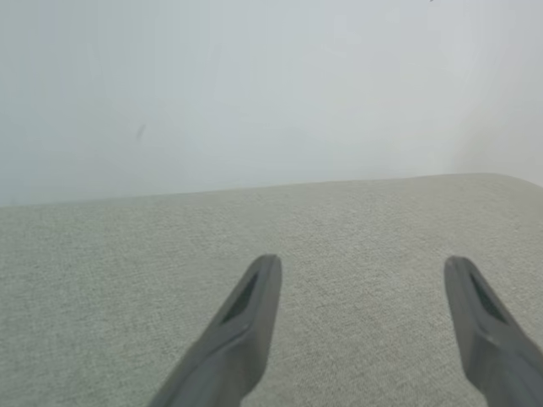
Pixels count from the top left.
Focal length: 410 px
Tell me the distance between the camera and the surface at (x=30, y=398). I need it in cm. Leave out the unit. 14.1
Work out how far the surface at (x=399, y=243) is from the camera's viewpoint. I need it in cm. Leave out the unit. 28.3
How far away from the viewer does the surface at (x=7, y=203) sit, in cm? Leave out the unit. 44.6
